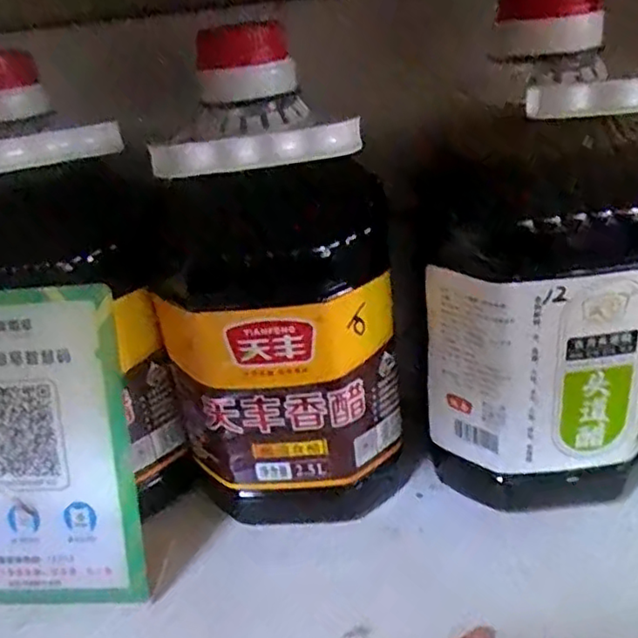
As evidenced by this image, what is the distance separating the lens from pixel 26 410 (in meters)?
0.313

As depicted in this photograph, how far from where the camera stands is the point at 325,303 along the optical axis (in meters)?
0.299

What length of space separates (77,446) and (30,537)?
0.057 m

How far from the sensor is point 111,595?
1.074 ft

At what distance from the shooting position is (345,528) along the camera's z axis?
0.364 meters

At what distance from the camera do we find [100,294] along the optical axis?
298mm

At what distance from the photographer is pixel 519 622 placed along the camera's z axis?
0.293m

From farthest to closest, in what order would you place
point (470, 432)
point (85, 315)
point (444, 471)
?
point (444, 471)
point (470, 432)
point (85, 315)

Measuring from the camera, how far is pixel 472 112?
0.315 meters

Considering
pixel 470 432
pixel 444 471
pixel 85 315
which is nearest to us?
pixel 85 315

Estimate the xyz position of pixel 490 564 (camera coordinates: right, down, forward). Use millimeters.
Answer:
(86, 123, 323)

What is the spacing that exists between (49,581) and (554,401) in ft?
0.881

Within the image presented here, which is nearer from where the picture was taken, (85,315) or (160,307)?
(85,315)

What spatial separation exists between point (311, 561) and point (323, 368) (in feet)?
0.363

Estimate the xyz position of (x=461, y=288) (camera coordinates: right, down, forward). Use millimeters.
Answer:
(67, -14, 303)

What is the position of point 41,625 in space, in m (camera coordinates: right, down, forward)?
(-0.141, 0.156, 0.328)

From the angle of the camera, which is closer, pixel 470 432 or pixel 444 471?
pixel 470 432

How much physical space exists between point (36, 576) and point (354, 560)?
0.163 m

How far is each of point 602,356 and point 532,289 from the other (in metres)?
0.052

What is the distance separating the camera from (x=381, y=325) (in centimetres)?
32.6

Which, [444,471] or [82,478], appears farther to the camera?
[444,471]

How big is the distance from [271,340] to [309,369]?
0.079ft

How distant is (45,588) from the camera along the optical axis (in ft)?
1.075
